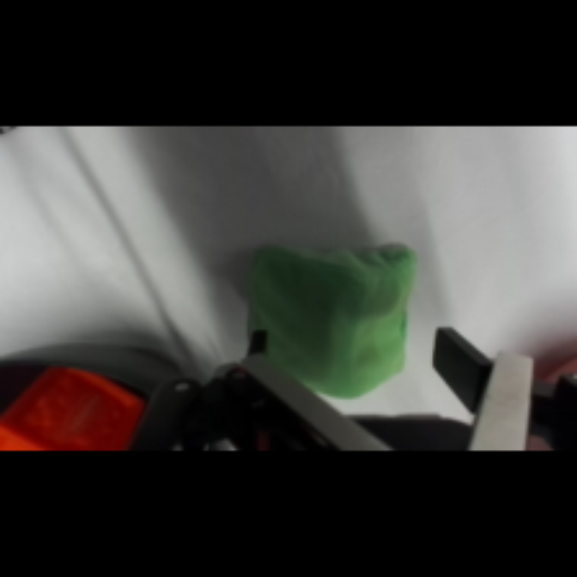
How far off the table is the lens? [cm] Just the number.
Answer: 18.6
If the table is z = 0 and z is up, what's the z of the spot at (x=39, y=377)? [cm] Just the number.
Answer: 3.4
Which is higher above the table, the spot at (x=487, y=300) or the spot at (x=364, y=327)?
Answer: spot at (x=364, y=327)
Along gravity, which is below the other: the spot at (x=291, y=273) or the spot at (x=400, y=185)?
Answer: spot at (x=400, y=185)
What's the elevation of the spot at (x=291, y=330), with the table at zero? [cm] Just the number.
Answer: 3.5
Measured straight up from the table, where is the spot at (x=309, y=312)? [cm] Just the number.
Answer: 3.8
